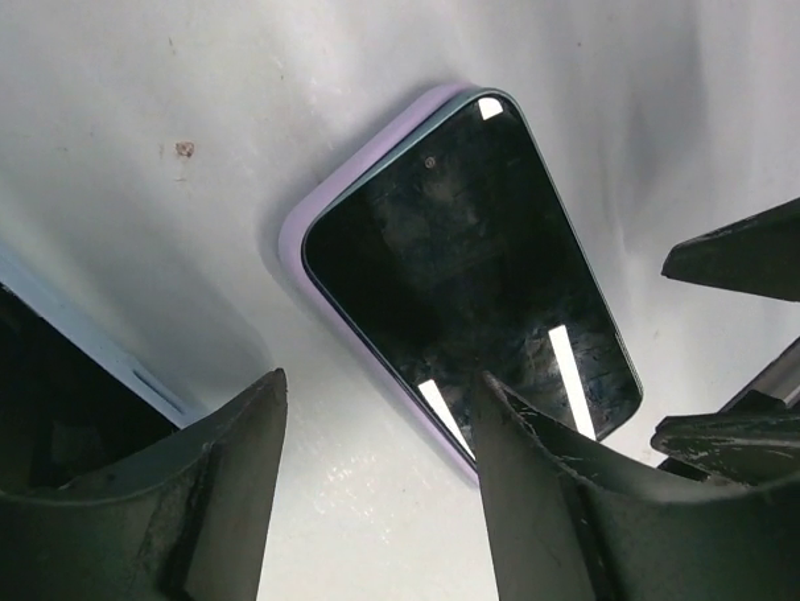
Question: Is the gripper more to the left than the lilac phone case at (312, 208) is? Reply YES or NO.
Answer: NO.

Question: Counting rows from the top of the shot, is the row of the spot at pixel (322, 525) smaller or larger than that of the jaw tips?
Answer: Larger.

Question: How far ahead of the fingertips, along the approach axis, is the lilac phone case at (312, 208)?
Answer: About 0.03 metres.

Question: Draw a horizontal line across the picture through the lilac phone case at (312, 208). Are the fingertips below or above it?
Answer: Below.

